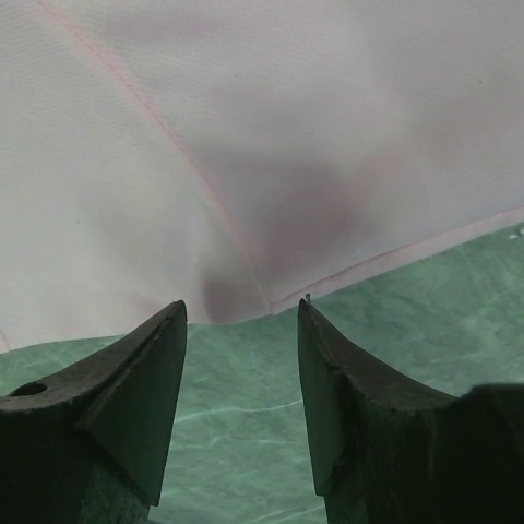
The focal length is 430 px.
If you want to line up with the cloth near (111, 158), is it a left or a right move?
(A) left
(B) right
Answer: (A) left
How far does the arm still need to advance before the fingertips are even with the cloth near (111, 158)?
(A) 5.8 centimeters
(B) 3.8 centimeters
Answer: (B) 3.8 centimeters
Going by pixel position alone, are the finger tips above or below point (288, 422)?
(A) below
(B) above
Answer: (B) above
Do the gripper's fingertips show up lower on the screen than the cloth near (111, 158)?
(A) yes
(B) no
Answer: (A) yes
